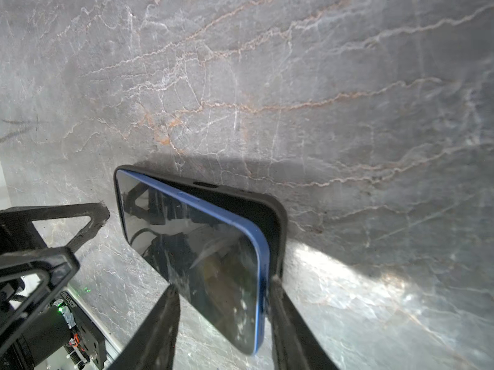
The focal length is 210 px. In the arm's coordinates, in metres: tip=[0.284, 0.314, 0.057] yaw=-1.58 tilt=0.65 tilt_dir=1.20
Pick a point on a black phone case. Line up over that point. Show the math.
Black phone case: pixel (277, 224)
Where the gripper would land: (237, 276)
Gap right in the picture ~ 0.012 m
Gap up in the picture ~ 0.021 m
Picture right, in the arm's axes = (cos(yaw), sin(yaw)) = (cos(-1.58), sin(-1.58)) = (-0.009, -1.000)
Picture up, in the arm's axes = (-sin(yaw), cos(yaw)) = (1.000, -0.009)
Move = gap right * picture right + gap up * picture up = 0.012 * (-0.009, -1.000) + 0.021 * (1.000, -0.009) = (0.021, -0.012) m
Target = tip + move = (0.284, 0.314) + (0.021, -0.012) = (0.305, 0.302) m
Length of the move = sqrt(0.021**2 + (-0.012)**2) = 0.024 m
Lined up before the move (within 0.02 m)? 0.024 >= 0.02, so no
